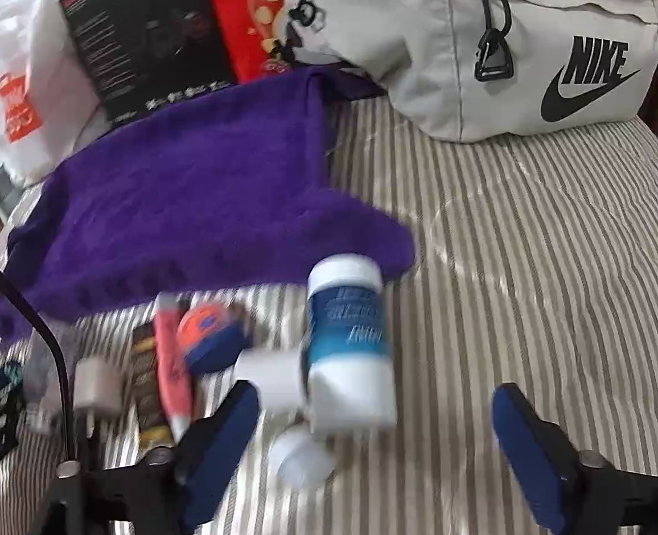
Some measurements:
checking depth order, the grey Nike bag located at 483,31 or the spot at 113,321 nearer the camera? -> The grey Nike bag located at 483,31 sits closer.
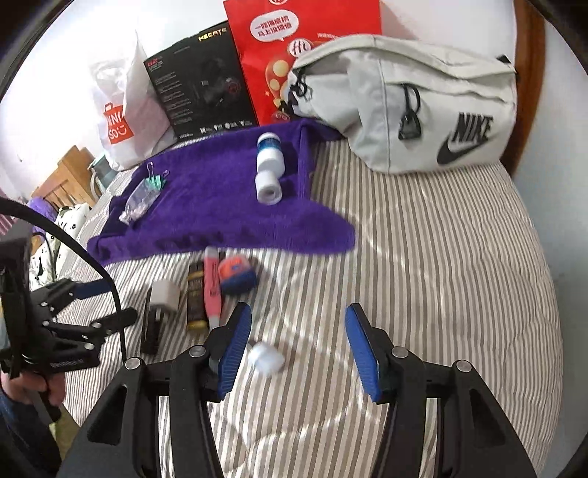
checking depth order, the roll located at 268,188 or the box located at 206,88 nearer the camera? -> The roll sits closer.
